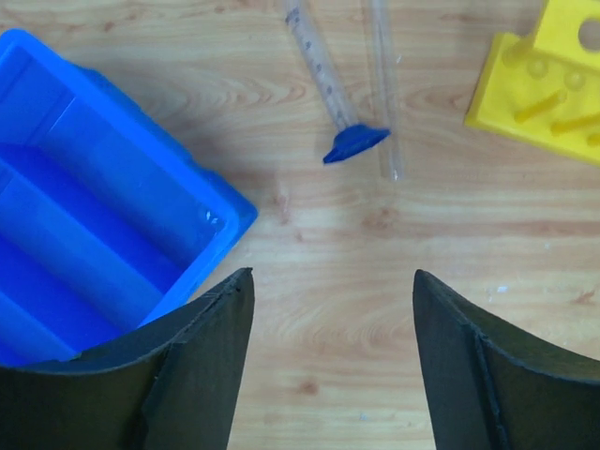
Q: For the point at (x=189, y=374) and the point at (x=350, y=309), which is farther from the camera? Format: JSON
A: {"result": "point at (x=350, y=309)"}
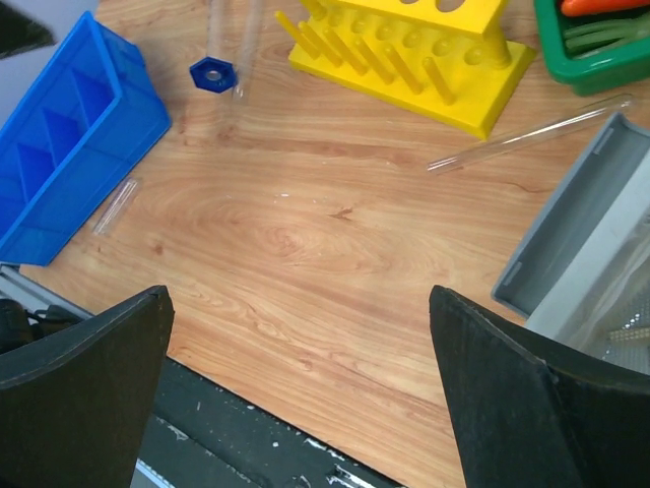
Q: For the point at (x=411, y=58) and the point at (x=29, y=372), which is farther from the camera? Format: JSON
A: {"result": "point at (x=411, y=58)"}
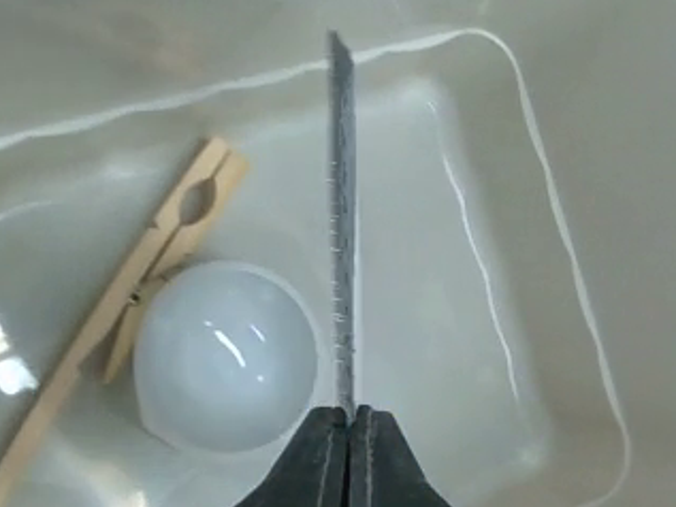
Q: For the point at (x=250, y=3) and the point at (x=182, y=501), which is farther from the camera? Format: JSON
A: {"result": "point at (x=182, y=501)"}
